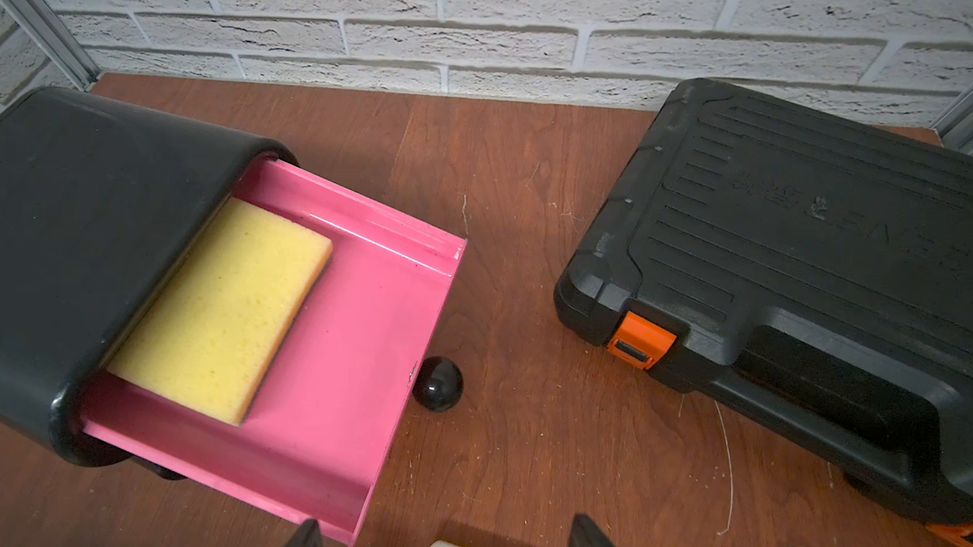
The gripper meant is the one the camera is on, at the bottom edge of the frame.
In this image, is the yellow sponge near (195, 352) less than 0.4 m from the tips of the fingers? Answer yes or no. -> Yes
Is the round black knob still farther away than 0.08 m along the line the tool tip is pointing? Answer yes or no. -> Yes
